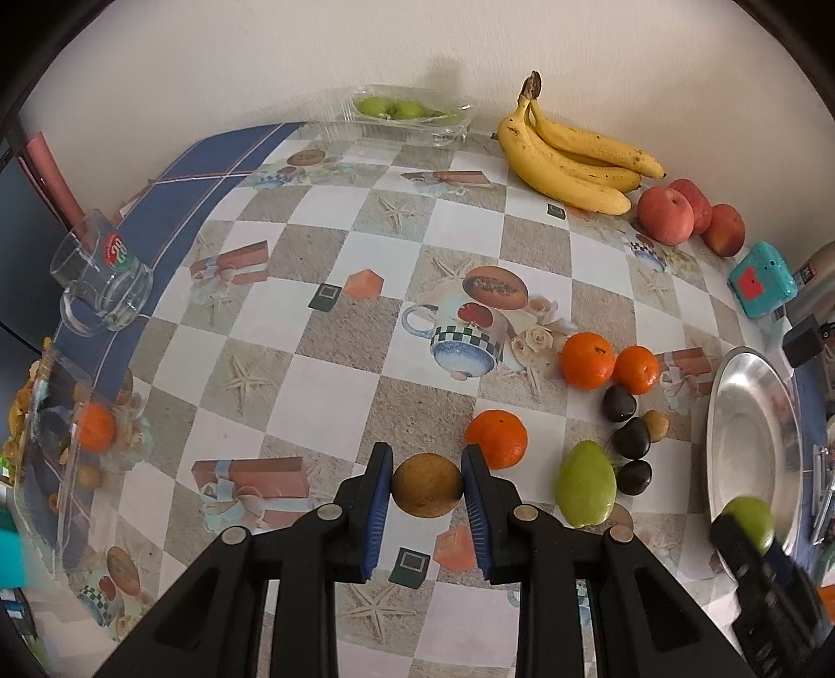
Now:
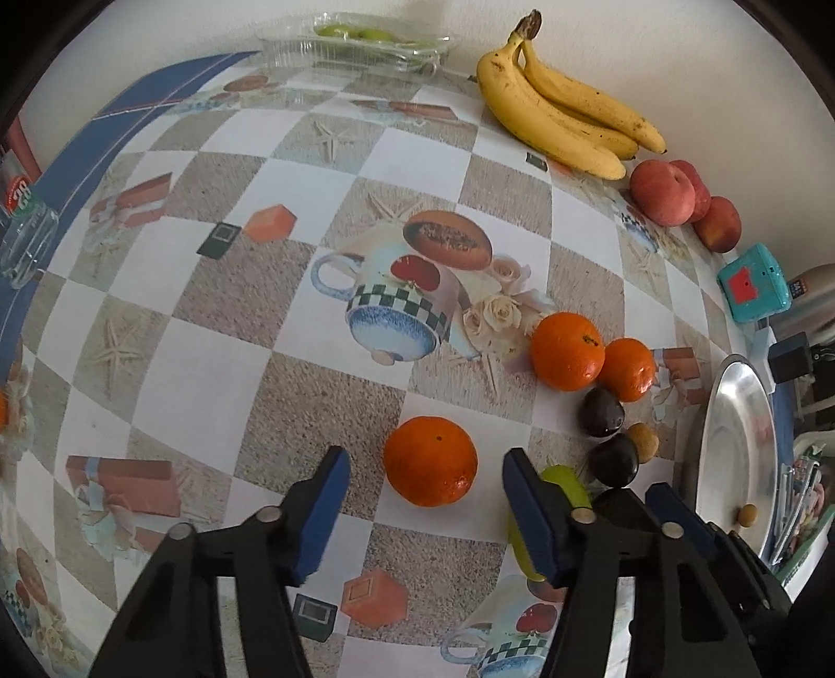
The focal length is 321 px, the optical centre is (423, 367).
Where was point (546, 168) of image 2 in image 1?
[564, 216]
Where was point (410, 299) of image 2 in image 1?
[473, 334]
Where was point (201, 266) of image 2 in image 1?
[314, 317]
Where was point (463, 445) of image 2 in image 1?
[517, 425]
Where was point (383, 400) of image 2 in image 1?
[461, 404]
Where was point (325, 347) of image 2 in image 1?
[418, 371]
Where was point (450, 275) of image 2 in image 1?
[499, 314]
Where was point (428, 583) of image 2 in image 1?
hidden
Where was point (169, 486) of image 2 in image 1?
[300, 475]
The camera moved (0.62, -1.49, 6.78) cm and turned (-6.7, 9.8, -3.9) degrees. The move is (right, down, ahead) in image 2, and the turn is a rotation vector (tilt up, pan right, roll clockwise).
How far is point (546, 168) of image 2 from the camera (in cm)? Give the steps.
Same point in image 1: (564, 216)
Lens distortion: too large to triangulate
Estimated depth ≈ 21.6 cm
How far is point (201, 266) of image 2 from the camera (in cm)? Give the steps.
Same point in image 1: (314, 317)
Lens distortion: too large to triangulate
Estimated depth ≈ 13.9 cm
